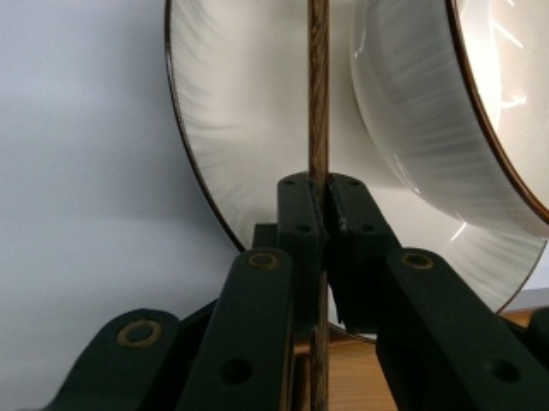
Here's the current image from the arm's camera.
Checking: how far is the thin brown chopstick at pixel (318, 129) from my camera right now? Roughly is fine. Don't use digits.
Ten centimetres
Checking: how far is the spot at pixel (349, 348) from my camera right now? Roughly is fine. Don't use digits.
Fourteen centimetres
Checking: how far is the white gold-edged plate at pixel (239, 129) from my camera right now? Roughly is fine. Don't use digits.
Twelve centimetres
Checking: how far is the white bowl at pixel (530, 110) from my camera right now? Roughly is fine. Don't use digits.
Fourteen centimetres
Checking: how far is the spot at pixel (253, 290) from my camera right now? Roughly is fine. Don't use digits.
Seven centimetres
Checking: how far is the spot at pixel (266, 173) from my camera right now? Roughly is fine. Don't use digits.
Thirteen centimetres
